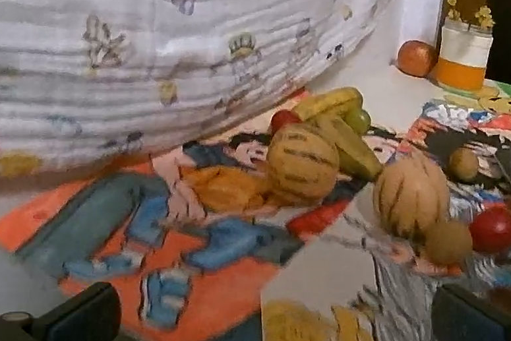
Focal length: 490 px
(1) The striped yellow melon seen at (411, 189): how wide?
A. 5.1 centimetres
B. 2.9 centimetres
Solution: A.
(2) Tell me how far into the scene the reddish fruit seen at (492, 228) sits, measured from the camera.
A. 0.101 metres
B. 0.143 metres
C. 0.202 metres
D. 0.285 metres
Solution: D.
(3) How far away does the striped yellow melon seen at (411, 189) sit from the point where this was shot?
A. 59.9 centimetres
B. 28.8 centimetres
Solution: B.
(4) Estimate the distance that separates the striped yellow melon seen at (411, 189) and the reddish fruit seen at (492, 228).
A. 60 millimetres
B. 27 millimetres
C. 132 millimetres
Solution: A.
